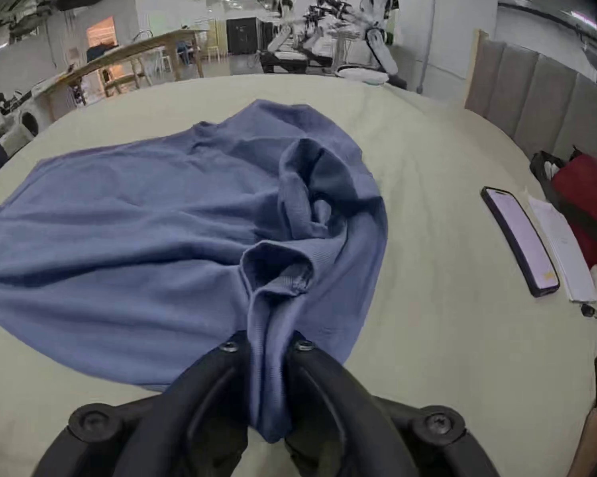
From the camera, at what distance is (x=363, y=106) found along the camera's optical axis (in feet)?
1.372

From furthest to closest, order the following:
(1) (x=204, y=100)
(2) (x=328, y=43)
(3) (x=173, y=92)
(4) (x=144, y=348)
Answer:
(2) (x=328, y=43)
(3) (x=173, y=92)
(1) (x=204, y=100)
(4) (x=144, y=348)

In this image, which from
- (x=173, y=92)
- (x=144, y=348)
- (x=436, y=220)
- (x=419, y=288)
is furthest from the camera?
(x=173, y=92)

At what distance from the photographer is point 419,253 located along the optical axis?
16.9 cm

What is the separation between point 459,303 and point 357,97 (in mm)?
511

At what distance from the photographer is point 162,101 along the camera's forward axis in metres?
0.451

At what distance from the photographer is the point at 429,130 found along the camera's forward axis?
0.370 meters

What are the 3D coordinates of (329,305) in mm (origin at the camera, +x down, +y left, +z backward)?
(37, -18, -121)

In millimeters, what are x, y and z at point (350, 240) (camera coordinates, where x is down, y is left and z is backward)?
(1, -33, -143)

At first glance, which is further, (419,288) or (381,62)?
(381,62)

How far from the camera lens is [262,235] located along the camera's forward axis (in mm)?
145

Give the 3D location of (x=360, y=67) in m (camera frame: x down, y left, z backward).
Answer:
(-1.686, -0.676, -1.792)

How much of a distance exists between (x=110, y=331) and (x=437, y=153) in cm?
43.3

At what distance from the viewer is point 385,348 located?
0.121 m

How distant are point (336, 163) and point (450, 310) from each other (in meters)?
0.136

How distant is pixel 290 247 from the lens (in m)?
0.121

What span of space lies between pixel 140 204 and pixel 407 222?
0.231 m

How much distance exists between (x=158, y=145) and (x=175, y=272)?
216 mm

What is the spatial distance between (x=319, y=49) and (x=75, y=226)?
4.904m

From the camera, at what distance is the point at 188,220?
141mm

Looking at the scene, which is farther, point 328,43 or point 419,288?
point 328,43

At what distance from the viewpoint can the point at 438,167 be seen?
0.884ft

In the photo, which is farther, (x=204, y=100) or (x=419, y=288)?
(x=204, y=100)
